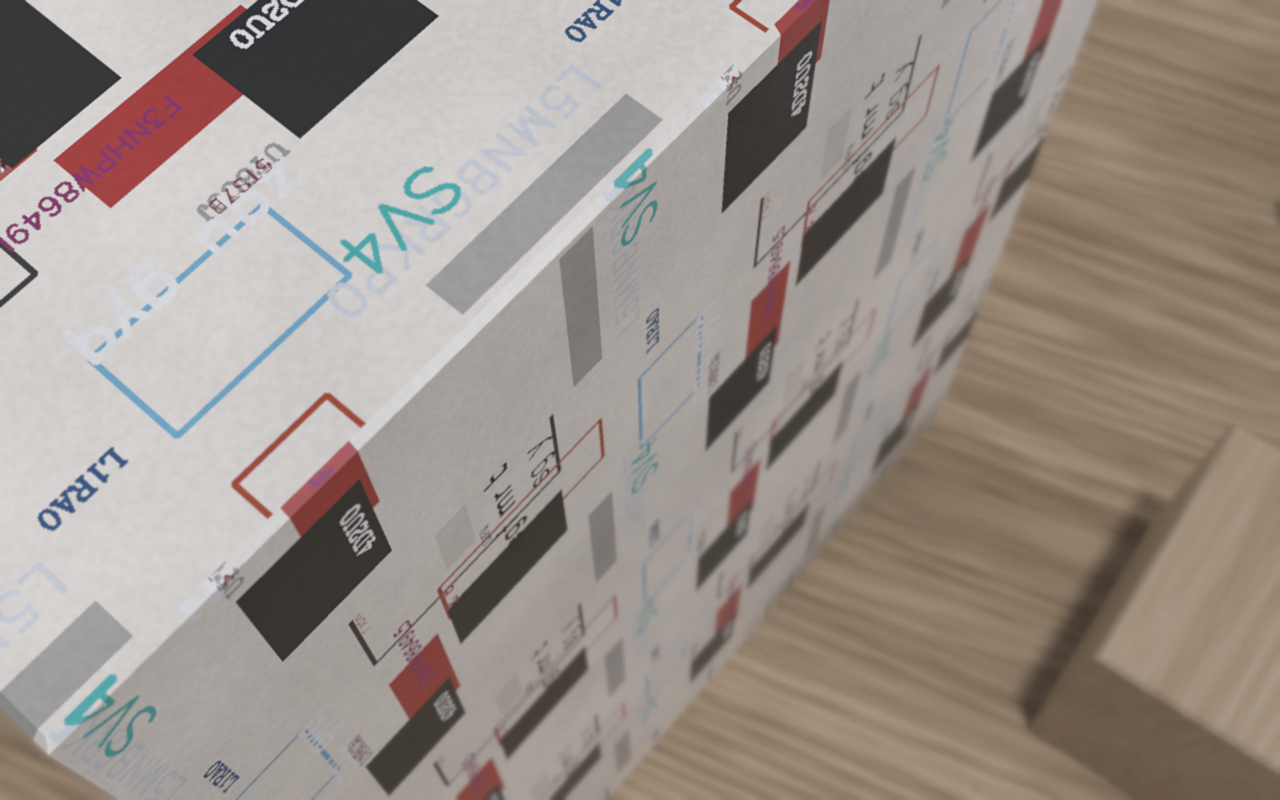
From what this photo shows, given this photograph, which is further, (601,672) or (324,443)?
(601,672)

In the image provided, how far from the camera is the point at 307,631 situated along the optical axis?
0.135 m

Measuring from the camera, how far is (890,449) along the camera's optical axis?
0.330 meters

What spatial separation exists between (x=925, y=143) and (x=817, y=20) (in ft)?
0.197

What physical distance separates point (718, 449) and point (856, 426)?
7.6 cm

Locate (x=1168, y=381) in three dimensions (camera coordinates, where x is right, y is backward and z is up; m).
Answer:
(0.120, -0.358, 0.004)

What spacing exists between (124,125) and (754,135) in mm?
56

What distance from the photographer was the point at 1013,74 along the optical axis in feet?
0.697

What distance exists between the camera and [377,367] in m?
0.123

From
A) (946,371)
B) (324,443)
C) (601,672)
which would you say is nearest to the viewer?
(324,443)

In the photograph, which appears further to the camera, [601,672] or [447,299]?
[601,672]

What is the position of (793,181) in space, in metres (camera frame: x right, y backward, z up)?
(0.016, -0.165, 0.023)

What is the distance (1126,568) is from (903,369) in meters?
0.083

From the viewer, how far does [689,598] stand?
25.8 cm

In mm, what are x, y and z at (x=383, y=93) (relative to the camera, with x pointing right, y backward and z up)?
(-22, -133, 26)

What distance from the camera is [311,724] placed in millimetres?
151

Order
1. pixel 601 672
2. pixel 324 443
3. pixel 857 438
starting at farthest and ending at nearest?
1. pixel 857 438
2. pixel 601 672
3. pixel 324 443

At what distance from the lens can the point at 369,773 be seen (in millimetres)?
176

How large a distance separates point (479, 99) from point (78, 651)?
0.179 feet

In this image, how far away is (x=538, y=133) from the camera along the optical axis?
0.132 metres

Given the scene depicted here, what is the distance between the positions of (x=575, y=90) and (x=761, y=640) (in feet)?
0.711

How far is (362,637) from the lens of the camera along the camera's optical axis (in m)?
0.147
